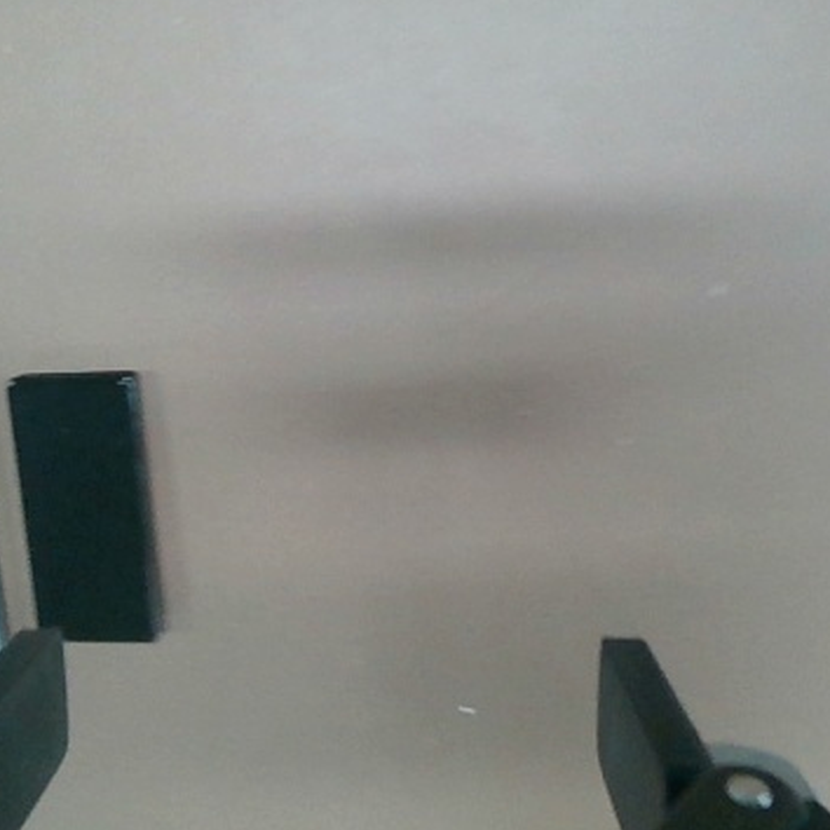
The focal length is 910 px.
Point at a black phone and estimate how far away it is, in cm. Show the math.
Pixel: (76, 423)
Edge pixels: (25, 515), (148, 500)
Apparent span = √((148 − 25)² + (515 − 500)²) = 124 px
Real span ≈ 7.3 cm
Depth = focal length × real span ÷ apparent span = 910 × 7.3 ÷ 124 = 53.6 cm
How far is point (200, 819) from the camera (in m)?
0.552
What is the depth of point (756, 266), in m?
0.462
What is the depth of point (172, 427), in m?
0.501
